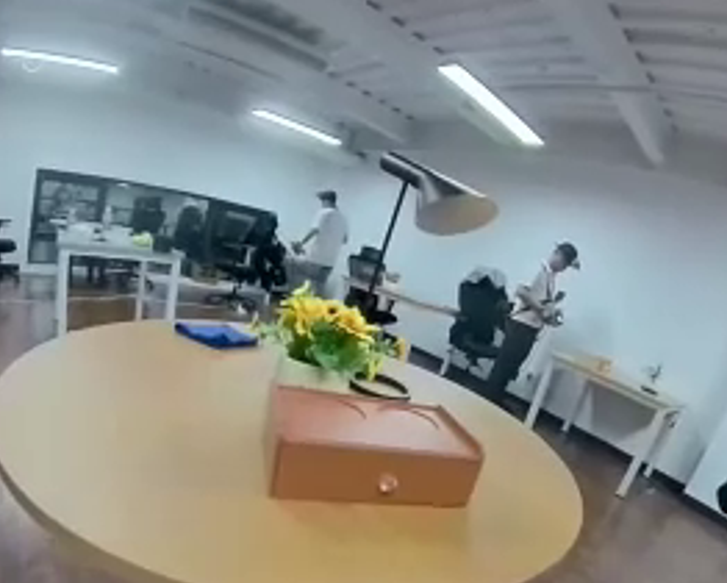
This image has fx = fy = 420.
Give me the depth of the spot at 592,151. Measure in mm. About 3761 millimetres
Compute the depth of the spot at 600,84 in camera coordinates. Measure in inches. About 109.7 inches
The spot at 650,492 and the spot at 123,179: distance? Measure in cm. About 618.0 centimetres
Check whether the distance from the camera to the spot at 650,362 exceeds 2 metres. Yes
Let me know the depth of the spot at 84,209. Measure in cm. About 465.8 centimetres
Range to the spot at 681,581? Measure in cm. About 139.9 centimetres
